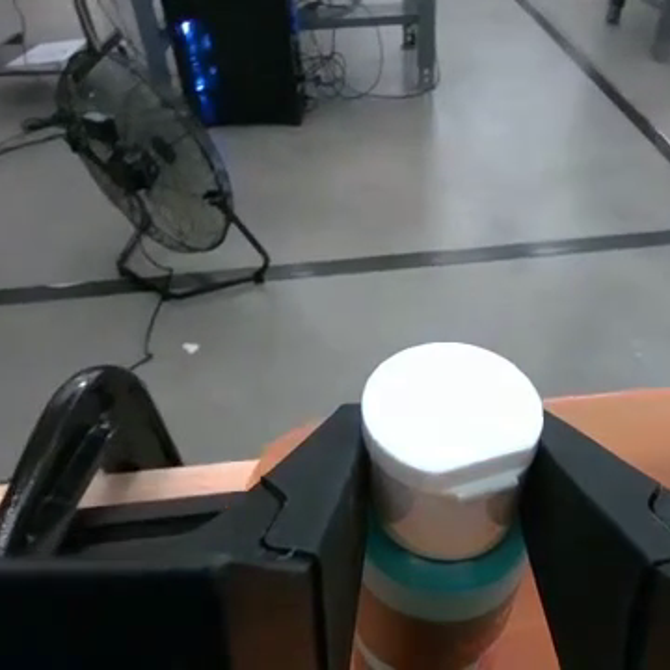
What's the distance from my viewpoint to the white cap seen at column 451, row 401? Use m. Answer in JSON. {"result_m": 0.089}
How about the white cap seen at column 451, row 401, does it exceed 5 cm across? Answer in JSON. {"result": false}
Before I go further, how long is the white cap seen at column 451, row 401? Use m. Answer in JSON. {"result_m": 0.032}
